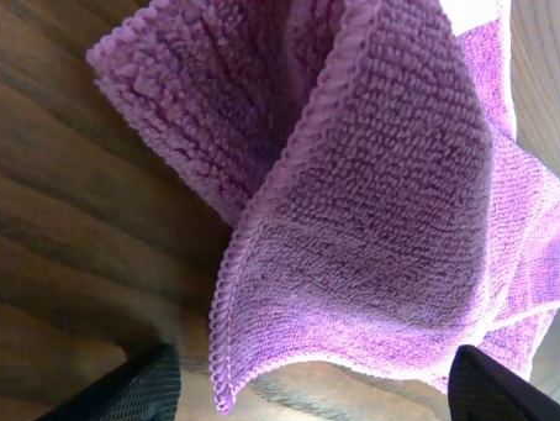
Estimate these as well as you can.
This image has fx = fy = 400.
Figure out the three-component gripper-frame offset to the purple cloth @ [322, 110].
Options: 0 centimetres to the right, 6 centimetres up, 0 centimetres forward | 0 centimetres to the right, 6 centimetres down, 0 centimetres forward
0 centimetres to the right, 6 centimetres up, 0 centimetres forward
